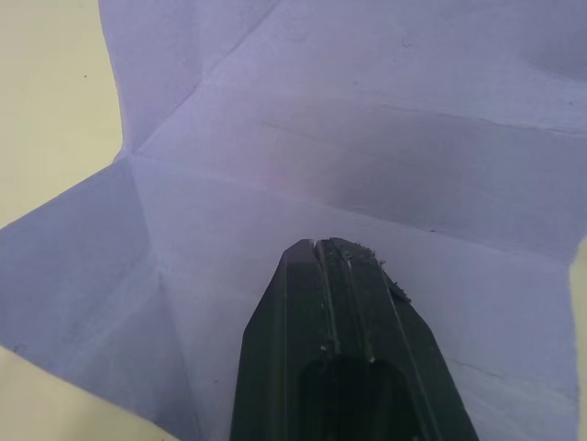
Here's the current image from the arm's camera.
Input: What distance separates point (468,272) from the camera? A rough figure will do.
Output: Approximately 9 centimeters
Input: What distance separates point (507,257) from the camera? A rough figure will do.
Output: Approximately 10 centimeters
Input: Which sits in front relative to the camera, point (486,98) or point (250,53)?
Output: Point (486,98)
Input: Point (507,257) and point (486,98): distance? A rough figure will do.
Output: Approximately 6 centimeters
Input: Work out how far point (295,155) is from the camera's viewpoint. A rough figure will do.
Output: Approximately 12 centimeters
